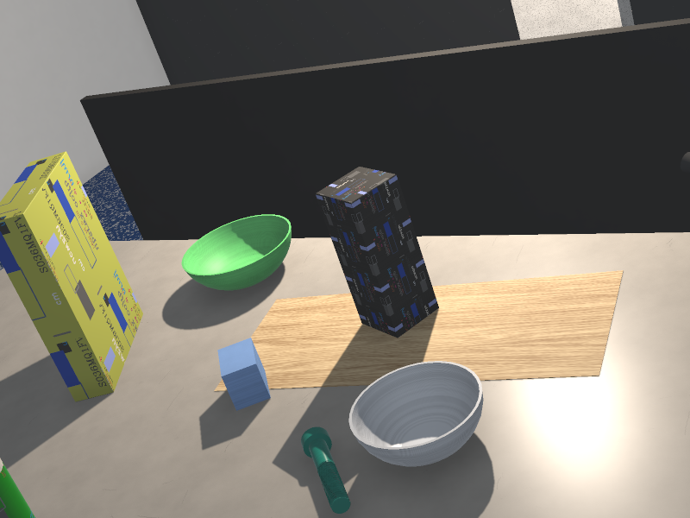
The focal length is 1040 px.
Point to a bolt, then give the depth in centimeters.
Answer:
(326, 467), 105.7 centimeters

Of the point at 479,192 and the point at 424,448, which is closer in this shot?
the point at 424,448

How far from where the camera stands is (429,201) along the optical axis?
1.766 meters

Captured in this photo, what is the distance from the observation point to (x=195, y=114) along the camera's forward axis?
1.921 m

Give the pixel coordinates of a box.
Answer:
(68,275)

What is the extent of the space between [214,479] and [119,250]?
741 mm

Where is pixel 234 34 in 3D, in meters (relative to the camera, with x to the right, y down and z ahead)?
(-0.463, -0.938, 4.354)

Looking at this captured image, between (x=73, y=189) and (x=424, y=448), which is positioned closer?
(x=424, y=448)

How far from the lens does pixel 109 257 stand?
1475 mm

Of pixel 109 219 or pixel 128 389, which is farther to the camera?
pixel 109 219

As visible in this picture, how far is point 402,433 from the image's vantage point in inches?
43.20

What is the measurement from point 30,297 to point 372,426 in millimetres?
490

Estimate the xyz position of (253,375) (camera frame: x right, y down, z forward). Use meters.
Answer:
(-0.108, 0.137, 1.226)

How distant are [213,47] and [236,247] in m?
3.012

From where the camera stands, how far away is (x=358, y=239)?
1216 mm

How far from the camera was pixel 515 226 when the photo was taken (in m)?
1.707

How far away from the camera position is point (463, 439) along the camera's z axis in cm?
101.5

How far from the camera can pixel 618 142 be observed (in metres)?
1.532

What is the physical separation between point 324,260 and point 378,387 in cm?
43.1
